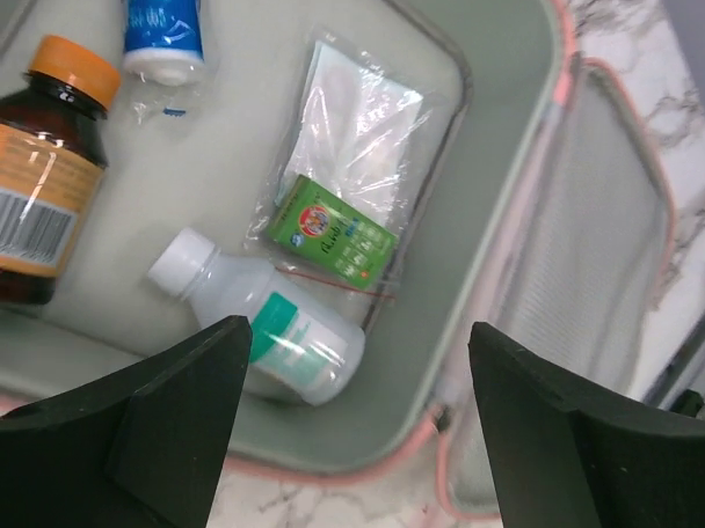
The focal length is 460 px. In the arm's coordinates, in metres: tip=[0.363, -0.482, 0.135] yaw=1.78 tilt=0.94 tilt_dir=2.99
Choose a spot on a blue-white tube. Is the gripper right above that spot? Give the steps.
Blue-white tube: at (162, 35)
Where the gripper would land: (301, 317)
Error right in the picture ≈ -0.056 m
Error up in the picture ≈ 0.117 m
Picture right, in the arm's axes = (cos(yaw), sin(yaw)) = (cos(1.78), sin(1.78)) = (-0.208, 0.978)
Picture up, in the arm's axes = (-sin(yaw), cos(yaw)) = (-0.978, -0.208)
Move = error right × picture right + error up × picture up = -0.056 × (-0.208, 0.978) + 0.117 × (-0.978, -0.208) = (-0.103, -0.079) m
Goal = tip + move = (0.363, -0.482) + (-0.103, -0.079) = (0.260, -0.561) m
Distance to move = √((-0.103)² + (-0.079)²) = 0.130 m
Lined up (within 0.02 m)? 0.130 ≥ 0.02, so no
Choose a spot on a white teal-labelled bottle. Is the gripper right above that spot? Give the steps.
White teal-labelled bottle: at (261, 330)
Where the gripper would land: (301, 317)
Error right in the picture ≈ -0.017 m
Error up in the picture ≈ -0.005 m
Picture right, in the arm's axes = (cos(yaw), sin(yaw)) = (cos(1.78), sin(1.78)) = (-0.208, 0.978)
Picture up, in the arm's axes = (-sin(yaw), cos(yaw)) = (-0.978, -0.208)
Move = error right × picture right + error up × picture up = -0.017 × (-0.208, 0.978) + (-0.005) × (-0.978, -0.208) = (0.008, -0.016) m
Goal = tip + move = (0.363, -0.482) + (0.008, -0.016) = (0.371, -0.498) m
Distance to move = √(0.008² + (-0.016)²) = 0.018 m
Lined up (within 0.02 m)? 0.018 < 0.02, so yes
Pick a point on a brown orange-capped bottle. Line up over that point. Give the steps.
Brown orange-capped bottle: at (46, 180)
Where the gripper would land: (301, 317)
Error right in the picture ≈ -0.094 m
Error up in the picture ≈ 0.054 m
Picture right, in the arm's axes = (cos(yaw), sin(yaw)) = (cos(1.78), sin(1.78)) = (-0.208, 0.978)
Picture up, in the arm's axes = (-sin(yaw), cos(yaw)) = (-0.978, -0.208)
Move = error right × picture right + error up × picture up = -0.094 × (-0.208, 0.978) + 0.054 × (-0.978, -0.208) = (-0.033, -0.103) m
Goal = tip + move = (0.363, -0.482) + (-0.033, -0.103) = (0.330, -0.585) m
Distance to move = √((-0.033)² + (-0.103)²) = 0.108 m
Lined up before the move (within 0.02 m)? 0.108 ≥ 0.02, so no
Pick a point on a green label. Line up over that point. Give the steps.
Green label: at (334, 232)
Where the gripper would land: (301, 317)
Error right in the picture ≈ 0.022 m
Error up in the picture ≈ 0.040 m
Picture right, in the arm's axes = (cos(yaw), sin(yaw)) = (cos(1.78), sin(1.78)) = (-0.208, 0.978)
Picture up, in the arm's axes = (-sin(yaw), cos(yaw)) = (-0.978, -0.208)
Move = error right × picture right + error up × picture up = 0.022 × (-0.208, 0.978) + 0.040 × (-0.978, -0.208) = (-0.044, 0.013) m
Goal = tip + move = (0.363, -0.482) + (-0.044, 0.013) = (0.319, -0.469) m
Distance to move = √((-0.044)² + 0.013²) = 0.046 m
Lined up before the move (within 0.02 m)? 0.046 ≥ 0.02, so no
